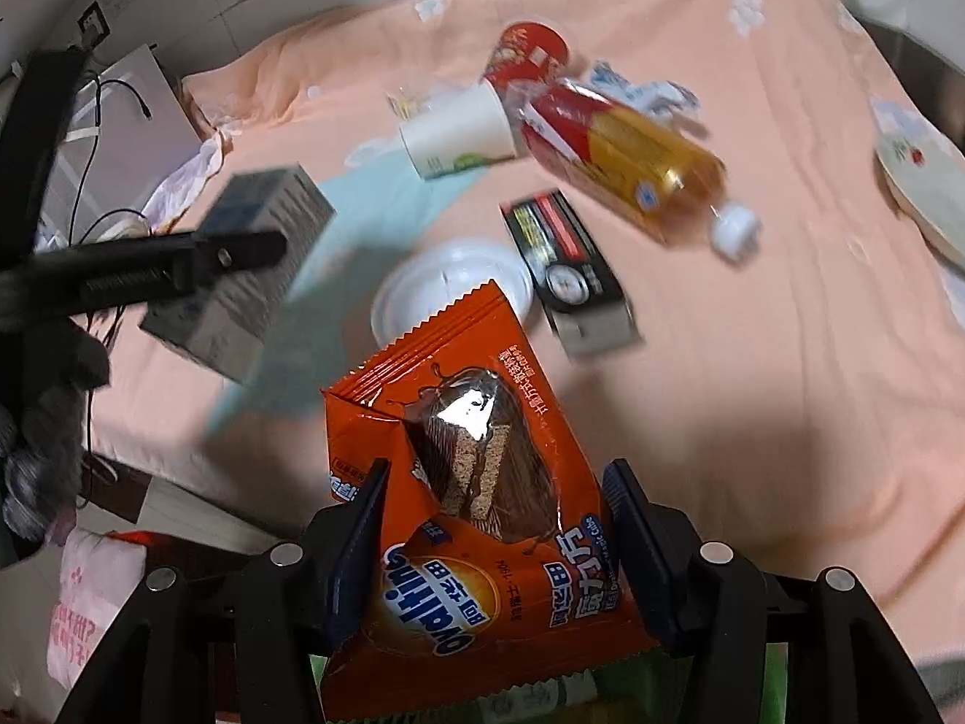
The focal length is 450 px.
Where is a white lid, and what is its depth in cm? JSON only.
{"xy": [435, 278], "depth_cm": 27.6}
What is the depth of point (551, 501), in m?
0.102
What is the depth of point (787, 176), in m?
0.283
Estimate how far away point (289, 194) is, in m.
0.193
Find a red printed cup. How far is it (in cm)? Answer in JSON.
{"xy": [532, 51], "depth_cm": 35.8}
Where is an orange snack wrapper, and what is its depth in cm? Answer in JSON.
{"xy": [500, 587], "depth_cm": 8.6}
